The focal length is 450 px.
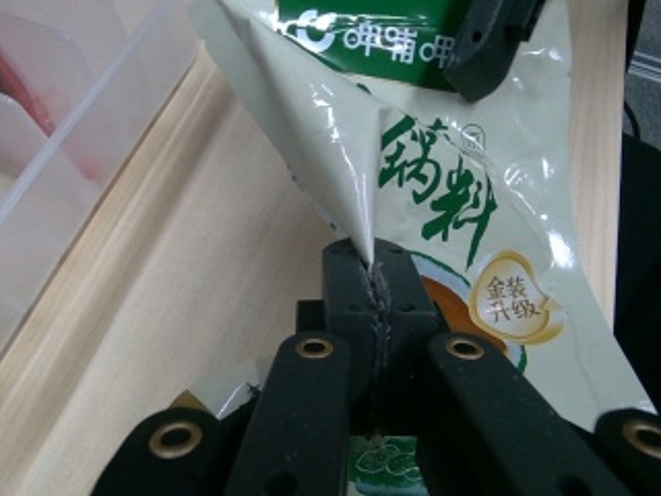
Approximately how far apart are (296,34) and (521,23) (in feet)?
0.179

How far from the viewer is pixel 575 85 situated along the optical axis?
243 millimetres

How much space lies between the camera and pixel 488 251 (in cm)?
12.4

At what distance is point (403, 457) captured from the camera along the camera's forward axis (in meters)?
0.090

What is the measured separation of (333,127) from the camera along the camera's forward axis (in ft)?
0.314

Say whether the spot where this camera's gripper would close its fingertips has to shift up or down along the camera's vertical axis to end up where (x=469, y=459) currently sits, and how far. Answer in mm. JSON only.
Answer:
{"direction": "down", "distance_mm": 21}

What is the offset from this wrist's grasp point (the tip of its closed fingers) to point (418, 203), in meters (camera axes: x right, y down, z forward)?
(0.015, -0.018, 0.006)

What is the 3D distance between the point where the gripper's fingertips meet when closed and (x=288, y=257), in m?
0.078

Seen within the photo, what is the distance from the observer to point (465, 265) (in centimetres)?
12.2

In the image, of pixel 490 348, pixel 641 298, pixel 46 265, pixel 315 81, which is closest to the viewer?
pixel 490 348

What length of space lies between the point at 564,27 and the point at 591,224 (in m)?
0.096

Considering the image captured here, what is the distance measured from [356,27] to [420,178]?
0.042 m

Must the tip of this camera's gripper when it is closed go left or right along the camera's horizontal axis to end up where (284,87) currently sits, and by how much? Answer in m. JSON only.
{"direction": "left", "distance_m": 0.018}

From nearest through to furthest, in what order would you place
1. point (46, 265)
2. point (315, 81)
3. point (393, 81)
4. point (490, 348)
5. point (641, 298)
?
point (490, 348)
point (315, 81)
point (393, 81)
point (46, 265)
point (641, 298)

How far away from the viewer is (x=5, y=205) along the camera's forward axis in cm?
13.0

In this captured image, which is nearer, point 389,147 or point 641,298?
point 389,147

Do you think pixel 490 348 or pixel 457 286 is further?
pixel 457 286

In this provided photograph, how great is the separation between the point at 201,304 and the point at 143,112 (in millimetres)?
89

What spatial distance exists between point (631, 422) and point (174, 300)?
0.502 feet

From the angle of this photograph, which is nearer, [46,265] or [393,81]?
[393,81]

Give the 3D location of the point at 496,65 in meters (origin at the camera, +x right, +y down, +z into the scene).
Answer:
(0.042, -0.047, 0.114)

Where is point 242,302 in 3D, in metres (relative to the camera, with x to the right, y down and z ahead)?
(-0.035, 0.022, 0.176)

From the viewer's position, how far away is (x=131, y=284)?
0.176m

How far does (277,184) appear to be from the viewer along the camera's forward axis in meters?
0.201

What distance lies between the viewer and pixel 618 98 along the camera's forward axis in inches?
9.54

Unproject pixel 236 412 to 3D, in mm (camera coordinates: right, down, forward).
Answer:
(-14, 24, 65)

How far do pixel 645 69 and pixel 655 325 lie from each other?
1211 millimetres
